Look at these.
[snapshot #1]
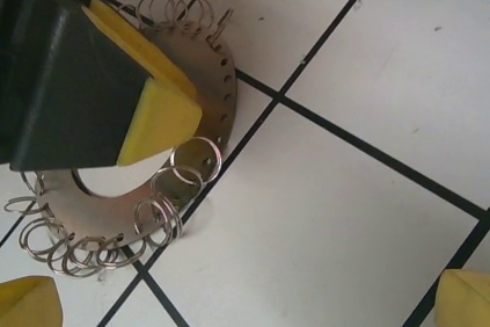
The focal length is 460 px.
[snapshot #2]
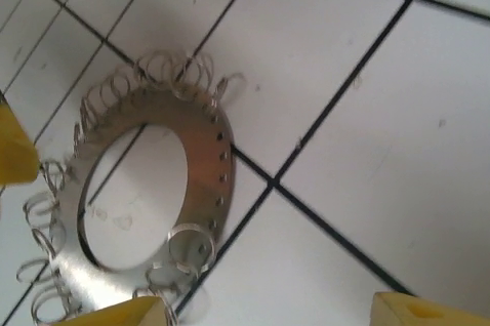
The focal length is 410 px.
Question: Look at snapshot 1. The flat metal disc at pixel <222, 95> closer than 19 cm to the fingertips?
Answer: Yes

